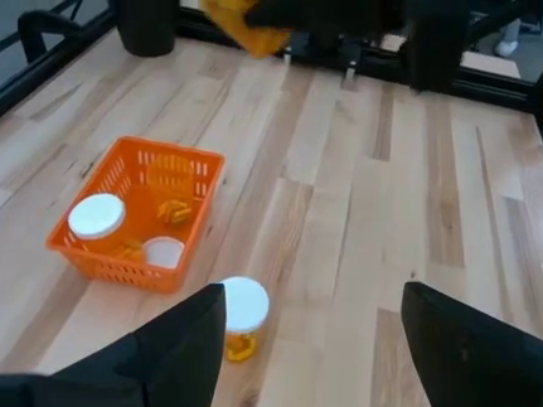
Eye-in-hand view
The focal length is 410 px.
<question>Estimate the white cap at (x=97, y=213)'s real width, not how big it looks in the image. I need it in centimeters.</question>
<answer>4.3 centimeters</answer>
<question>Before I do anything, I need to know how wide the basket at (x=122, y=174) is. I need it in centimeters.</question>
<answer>11.6 centimeters</answer>
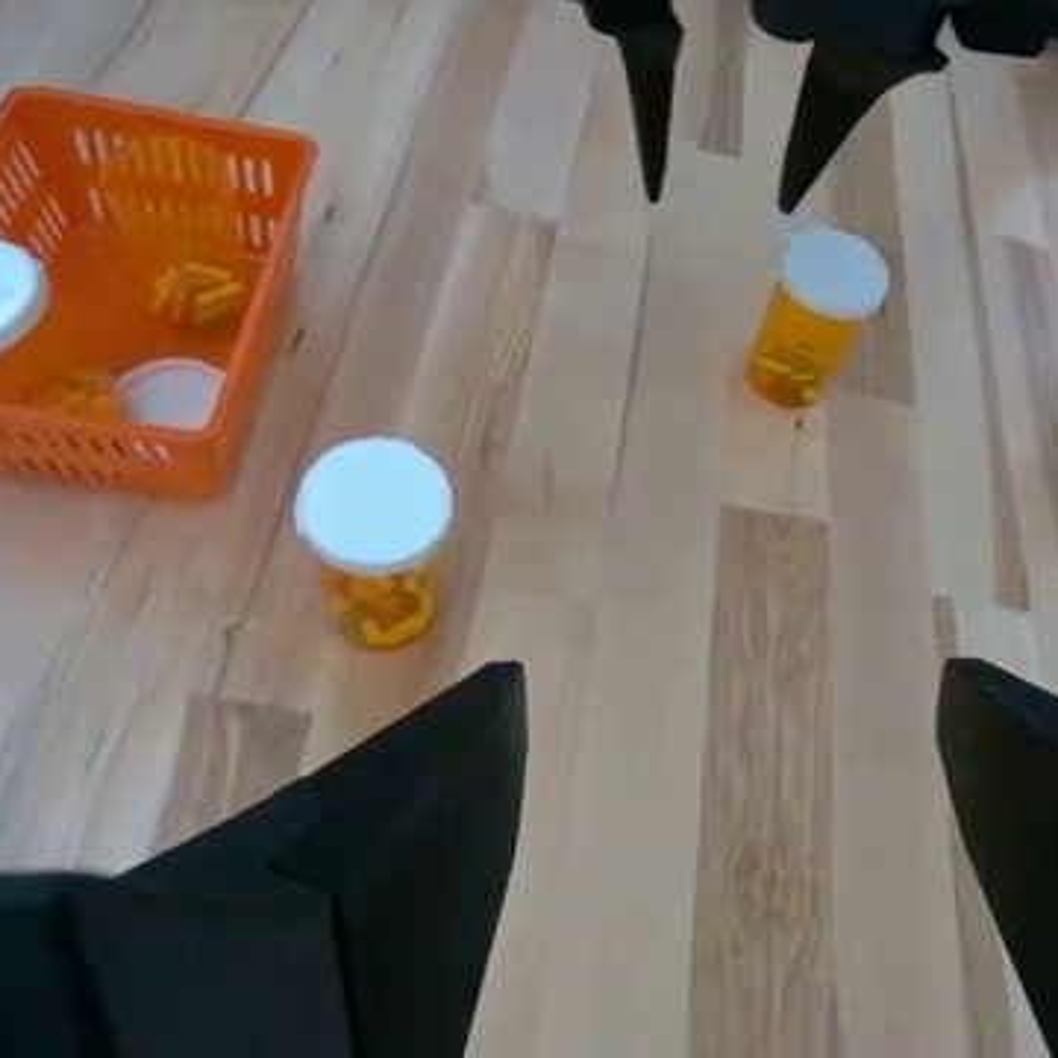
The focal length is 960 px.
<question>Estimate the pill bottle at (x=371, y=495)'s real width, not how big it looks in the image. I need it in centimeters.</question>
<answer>3.8 centimeters</answer>
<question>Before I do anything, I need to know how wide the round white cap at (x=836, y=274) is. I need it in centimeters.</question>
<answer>4.2 centimeters</answer>
